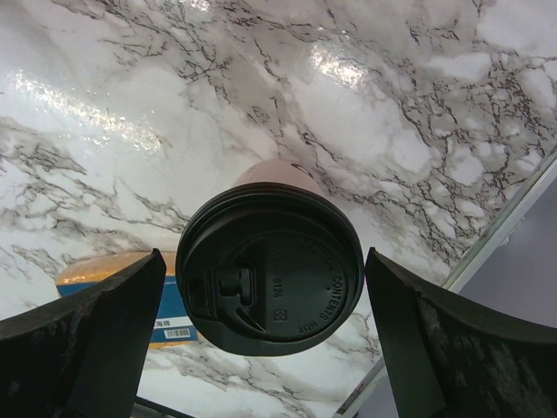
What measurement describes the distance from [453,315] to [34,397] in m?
0.088

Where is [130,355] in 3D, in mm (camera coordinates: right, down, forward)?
(-47, 47, 113)

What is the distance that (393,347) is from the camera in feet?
0.373

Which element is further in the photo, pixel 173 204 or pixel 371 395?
pixel 371 395

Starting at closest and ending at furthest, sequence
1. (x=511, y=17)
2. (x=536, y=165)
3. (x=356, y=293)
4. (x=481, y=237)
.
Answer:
(x=356, y=293) < (x=511, y=17) < (x=536, y=165) < (x=481, y=237)

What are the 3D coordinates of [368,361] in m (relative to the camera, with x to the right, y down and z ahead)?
(0.084, 0.142, 0.331)

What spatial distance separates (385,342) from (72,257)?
273 millimetres

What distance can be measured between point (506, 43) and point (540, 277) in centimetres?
16.3

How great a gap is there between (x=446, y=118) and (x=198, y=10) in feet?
0.590

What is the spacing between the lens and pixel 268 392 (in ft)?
1.145

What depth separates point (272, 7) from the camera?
223 millimetres

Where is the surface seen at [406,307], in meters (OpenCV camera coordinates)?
(0.037, 0.028, 0.101)

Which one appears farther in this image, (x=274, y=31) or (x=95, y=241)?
(x=95, y=241)

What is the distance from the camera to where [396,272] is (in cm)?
11.3

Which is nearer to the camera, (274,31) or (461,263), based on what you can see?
(274,31)

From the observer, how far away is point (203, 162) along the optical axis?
26.2 cm

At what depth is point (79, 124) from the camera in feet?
0.833

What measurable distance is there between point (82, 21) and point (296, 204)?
203mm

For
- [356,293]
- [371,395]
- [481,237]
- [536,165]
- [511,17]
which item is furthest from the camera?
[371,395]

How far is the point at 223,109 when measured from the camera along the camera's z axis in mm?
248

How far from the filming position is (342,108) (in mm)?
245

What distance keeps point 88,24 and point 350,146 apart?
192 millimetres

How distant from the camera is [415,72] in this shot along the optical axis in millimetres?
235
